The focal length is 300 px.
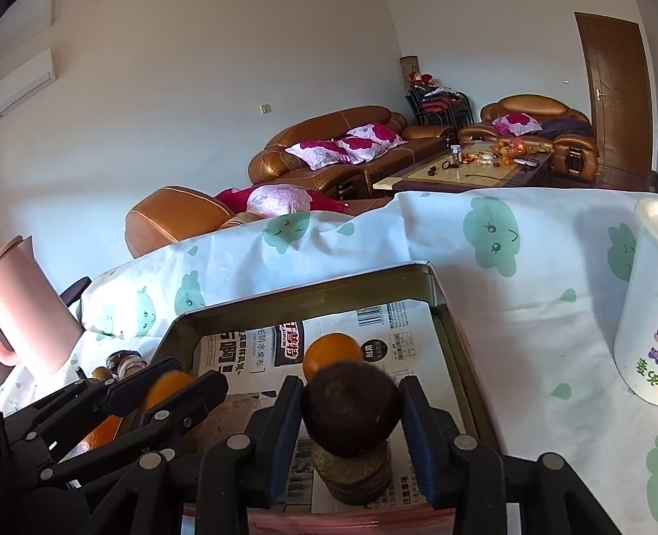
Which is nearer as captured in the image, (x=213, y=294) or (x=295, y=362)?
(x=295, y=362)

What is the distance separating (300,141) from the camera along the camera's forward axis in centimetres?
257.1

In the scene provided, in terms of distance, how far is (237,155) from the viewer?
99.33 inches

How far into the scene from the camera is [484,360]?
0.530 feet

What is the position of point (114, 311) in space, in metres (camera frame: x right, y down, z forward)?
(-0.302, 0.050, 0.342)

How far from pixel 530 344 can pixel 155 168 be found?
8.472ft

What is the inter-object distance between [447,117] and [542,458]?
405.4cm

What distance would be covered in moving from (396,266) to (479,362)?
8.2cm

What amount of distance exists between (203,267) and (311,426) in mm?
233

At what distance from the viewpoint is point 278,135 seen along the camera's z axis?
8.786 ft

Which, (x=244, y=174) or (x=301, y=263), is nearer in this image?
(x=301, y=263)

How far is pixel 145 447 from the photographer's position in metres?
0.08

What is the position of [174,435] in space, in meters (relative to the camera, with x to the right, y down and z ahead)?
(-0.064, 0.065, 0.097)

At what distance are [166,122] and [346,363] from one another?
2643 mm

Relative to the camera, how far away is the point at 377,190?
5.435ft

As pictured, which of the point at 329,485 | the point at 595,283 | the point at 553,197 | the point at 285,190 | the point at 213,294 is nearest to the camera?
the point at 329,485

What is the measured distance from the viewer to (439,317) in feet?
0.66

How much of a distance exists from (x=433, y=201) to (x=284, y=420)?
0.675 ft

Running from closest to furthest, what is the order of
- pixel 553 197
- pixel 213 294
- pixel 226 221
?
pixel 553 197
pixel 213 294
pixel 226 221

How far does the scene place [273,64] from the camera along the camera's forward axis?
2504 millimetres

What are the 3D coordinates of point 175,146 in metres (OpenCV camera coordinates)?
(-1.258, -1.029, 2.121)

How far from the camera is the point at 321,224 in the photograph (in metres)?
0.26

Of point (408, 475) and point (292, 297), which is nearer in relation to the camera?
point (408, 475)
